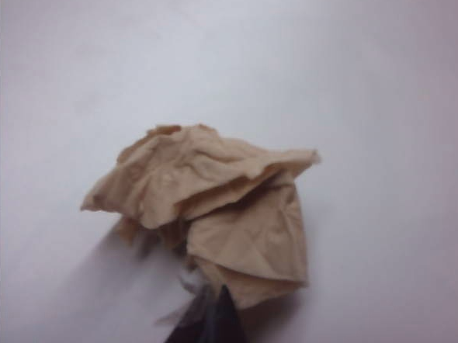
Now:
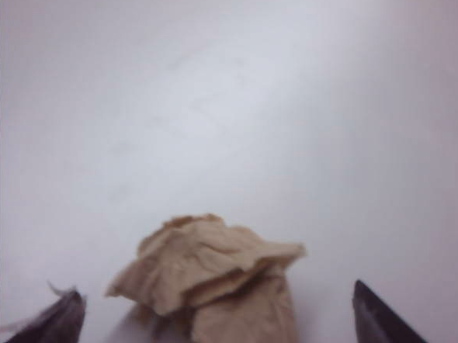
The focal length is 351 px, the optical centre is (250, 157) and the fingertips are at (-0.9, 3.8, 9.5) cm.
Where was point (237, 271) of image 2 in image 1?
[241, 179]
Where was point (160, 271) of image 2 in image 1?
[147, 181]
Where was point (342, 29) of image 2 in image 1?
out of view
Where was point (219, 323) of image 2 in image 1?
[219, 235]
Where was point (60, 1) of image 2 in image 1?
out of view
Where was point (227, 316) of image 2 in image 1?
[228, 228]
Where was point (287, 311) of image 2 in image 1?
[297, 222]
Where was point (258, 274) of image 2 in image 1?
[264, 183]
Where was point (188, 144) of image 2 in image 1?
[165, 49]
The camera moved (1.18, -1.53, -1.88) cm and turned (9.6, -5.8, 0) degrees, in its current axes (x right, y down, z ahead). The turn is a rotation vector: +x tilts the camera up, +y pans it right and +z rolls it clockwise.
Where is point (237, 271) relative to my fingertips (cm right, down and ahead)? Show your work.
Match in image 1: (241, 179)
Lens distortion: small
With the camera's turn undone = (241, 179) rotated by (-9.6, 5.8, 0) degrees = (277, 239)
Shift in x = 277 - 237 = 40 px
Pixels from centre = 277 - 250 = 27 px
Depth = (focal length * move right - pixels from centre * move ahead) / shift = (351 * 1.18 - 27 * (-1.88)) / 40 = (414.18 - (-50.76)) / 40 = 464.94 / 40 = 11.6 cm
Right of the camera = (x - centre x) * depth / focal length = (237 - 250) * 11.6 / 351 = -0.4 cm
Down from the camera = (y - centre y) * depth / focal length = (271 - 157) * 11.6 / 351 = 3.8 cm
Offset = (right, down, depth) - fingertips = (-0.4, 3.8, 11.6) - (-0.9, 3.8, 9.5) = (0.5, 0.0, 2.1) cm
If I closed now, would that point be between the fingertips? no
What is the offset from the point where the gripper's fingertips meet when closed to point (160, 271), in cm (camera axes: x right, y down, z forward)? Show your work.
Match in image 1: (147, 181)
Lens distortion: small
With the camera's turn undone = (147, 181) rotated by (-9.6, 5.8, 0) degrees = (183, 240)
Shift in y = 240 - 271 = -31 px
Pixels from centre = 240 - 157 = 83 px
Depth = (focal length * move down - pixels from centre * move ahead) / shift = (351 * (-1.53) - 83 * (-1.88)) / (-31) = (-537.03 - (-156.04)) / (-31) = -380.99 / (-31) = 12.3 cm
Right of the camera = (x - centre x) * depth / focal length = (160 - 250) * 12.3 / 351 = -3.2 cm
Down from the camera = (y - centre y) * depth / focal length = (271 - 157) * 12.3 / 351 = 4.0 cm
Offset = (right, down, depth) - fingertips = (-3.2, 4.0, 12.3) - (-0.9, 3.8, 9.5) = (-2.3, 0.2, 2.8) cm
If I closed now, would that point be between the fingertips? no
